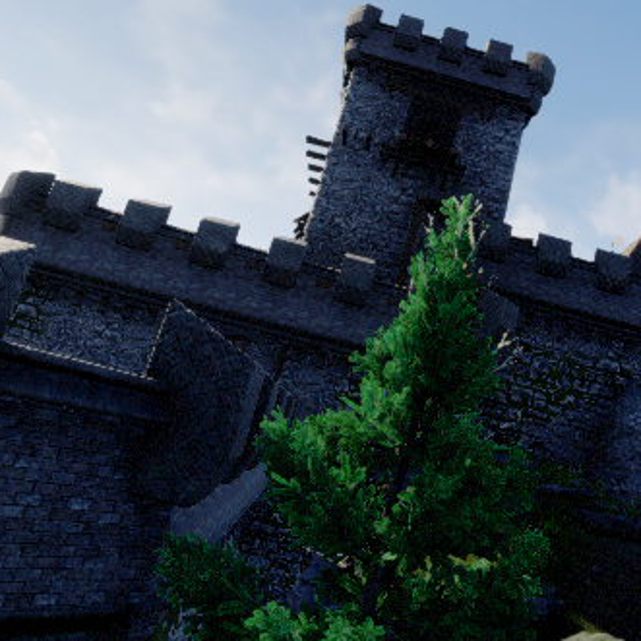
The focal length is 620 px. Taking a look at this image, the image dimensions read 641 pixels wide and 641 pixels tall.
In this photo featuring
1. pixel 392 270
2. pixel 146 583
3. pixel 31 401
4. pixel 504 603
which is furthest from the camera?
pixel 392 270

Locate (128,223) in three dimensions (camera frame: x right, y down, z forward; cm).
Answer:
(-753, -398, 2573)

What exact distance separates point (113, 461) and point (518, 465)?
14.8ft

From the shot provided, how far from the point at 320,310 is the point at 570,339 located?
1232 centimetres

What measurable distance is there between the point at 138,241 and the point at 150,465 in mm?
19499

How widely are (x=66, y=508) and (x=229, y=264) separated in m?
19.3

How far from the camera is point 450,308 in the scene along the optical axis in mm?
7211

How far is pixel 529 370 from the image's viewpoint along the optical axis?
28.3 metres

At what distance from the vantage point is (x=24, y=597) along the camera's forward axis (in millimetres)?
6978

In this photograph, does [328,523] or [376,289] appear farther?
[376,289]

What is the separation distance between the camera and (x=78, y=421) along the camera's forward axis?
718cm

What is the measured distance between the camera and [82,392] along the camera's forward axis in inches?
277

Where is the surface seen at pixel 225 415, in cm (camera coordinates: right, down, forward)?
(-109, 111, 772)

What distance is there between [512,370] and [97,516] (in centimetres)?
2388

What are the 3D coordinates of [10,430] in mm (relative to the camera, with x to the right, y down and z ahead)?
(-3046, 1071, 6734)

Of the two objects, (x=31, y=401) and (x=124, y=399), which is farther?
(x=124, y=399)

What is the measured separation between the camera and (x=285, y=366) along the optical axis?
2574 centimetres

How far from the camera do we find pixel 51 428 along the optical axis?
6.99 meters

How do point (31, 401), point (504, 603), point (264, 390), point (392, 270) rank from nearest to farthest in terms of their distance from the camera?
point (504, 603) → point (31, 401) → point (264, 390) → point (392, 270)

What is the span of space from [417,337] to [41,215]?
916 inches

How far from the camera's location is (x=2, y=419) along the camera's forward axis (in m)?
6.68

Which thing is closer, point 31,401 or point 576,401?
point 31,401

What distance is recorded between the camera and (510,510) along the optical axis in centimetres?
2149
